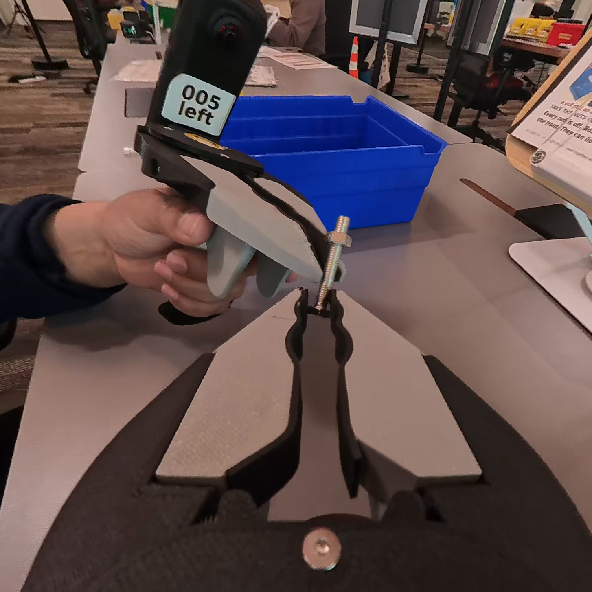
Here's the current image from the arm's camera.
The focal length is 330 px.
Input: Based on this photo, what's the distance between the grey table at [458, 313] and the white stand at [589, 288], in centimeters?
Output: 16.1 centimeters
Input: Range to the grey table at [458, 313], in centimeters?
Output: 31.7 centimeters
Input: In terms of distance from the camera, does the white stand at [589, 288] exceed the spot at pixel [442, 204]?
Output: nope
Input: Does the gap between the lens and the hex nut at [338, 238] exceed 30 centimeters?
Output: nope
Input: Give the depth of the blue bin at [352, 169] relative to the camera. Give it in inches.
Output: 14.3 inches
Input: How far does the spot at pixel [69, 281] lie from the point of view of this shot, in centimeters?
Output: 28.3 centimeters
